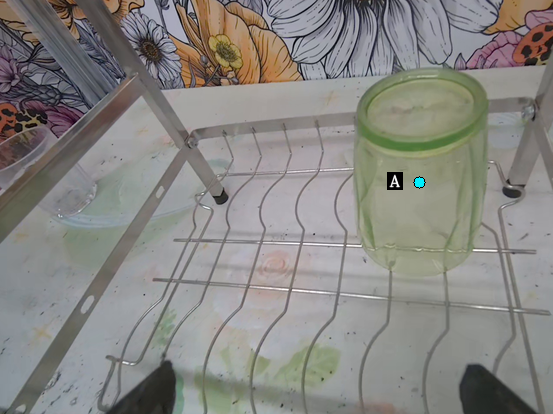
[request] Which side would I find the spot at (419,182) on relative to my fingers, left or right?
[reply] Confirmed: right.
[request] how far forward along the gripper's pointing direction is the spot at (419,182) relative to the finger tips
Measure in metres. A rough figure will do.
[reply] Looks like 0.07 m.
